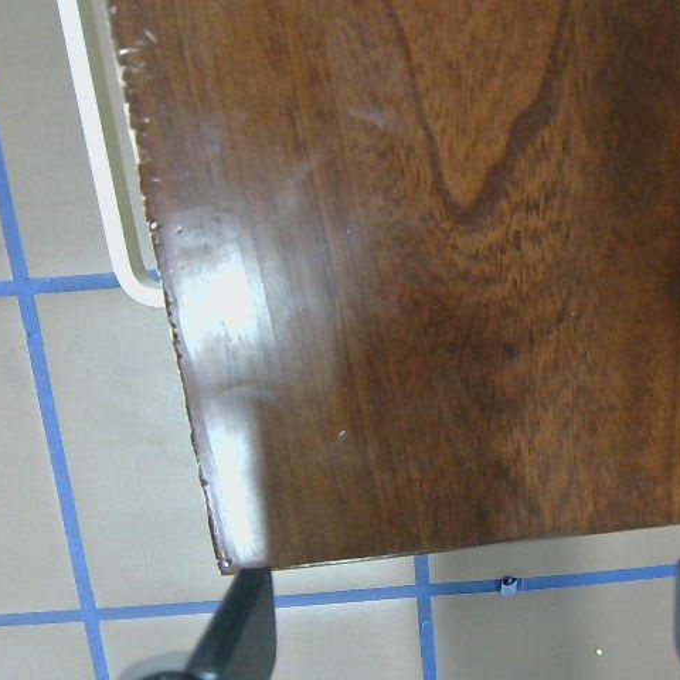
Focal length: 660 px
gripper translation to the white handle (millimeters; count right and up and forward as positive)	[-141, +165, +105]
